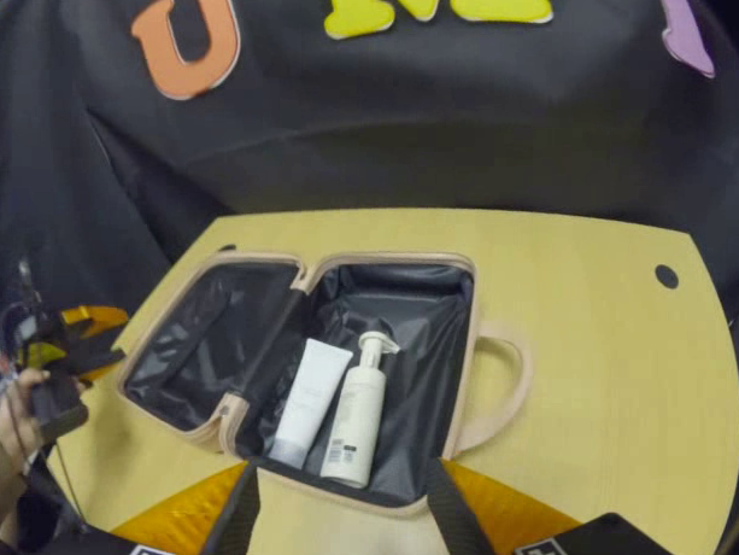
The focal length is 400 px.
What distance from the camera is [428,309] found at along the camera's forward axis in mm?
505

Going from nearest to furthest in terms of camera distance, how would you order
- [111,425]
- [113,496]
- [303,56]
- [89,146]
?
[113,496] < [111,425] < [303,56] < [89,146]

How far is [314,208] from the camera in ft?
2.765

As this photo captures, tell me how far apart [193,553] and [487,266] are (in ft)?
1.804

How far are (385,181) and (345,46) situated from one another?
0.302 metres

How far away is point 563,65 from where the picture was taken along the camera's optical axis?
475 mm

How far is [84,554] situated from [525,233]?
65.4cm

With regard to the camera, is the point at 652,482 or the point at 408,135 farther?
the point at 408,135

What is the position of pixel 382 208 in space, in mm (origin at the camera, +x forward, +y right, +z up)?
(791, 29, 161)

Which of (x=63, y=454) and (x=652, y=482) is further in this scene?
(x=63, y=454)

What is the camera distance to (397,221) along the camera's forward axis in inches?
27.76

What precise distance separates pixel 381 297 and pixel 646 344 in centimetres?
36.0

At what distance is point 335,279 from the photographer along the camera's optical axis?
0.543m

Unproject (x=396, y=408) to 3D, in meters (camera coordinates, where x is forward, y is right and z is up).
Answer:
(0.411, 0.031, -0.160)

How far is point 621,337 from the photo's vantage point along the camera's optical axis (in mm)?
411

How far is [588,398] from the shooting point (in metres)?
0.364

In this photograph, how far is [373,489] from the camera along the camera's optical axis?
1.106 ft
